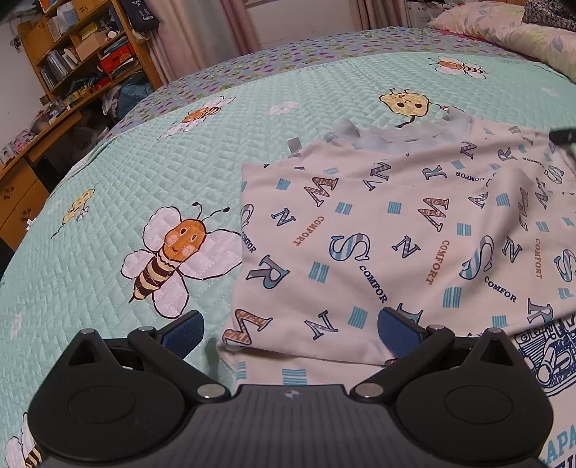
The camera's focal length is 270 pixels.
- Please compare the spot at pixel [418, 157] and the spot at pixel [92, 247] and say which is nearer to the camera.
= spot at pixel [418, 157]
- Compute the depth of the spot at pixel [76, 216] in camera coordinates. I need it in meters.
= 0.358
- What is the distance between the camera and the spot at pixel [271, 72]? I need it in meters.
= 0.622
